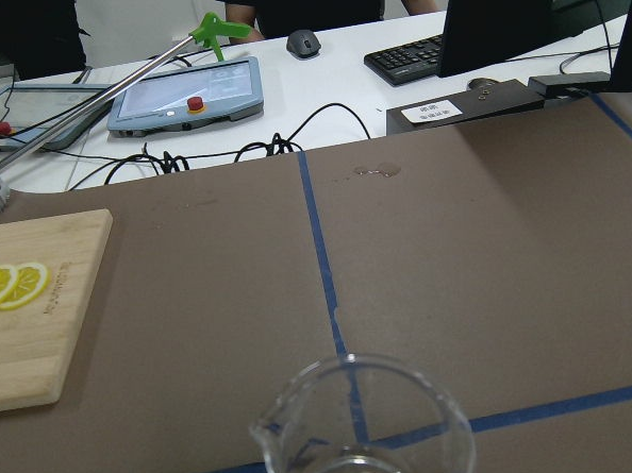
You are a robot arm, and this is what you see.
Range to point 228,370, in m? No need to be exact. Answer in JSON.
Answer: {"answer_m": 0.41}
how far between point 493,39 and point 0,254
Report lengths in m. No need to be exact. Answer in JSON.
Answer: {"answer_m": 0.66}
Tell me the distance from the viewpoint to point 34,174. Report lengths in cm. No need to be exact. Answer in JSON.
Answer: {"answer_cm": 86}
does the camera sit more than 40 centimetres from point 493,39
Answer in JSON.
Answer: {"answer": true}
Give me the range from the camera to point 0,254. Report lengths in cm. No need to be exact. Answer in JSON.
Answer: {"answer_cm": 52}
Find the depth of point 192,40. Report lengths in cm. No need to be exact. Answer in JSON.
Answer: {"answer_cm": 103}
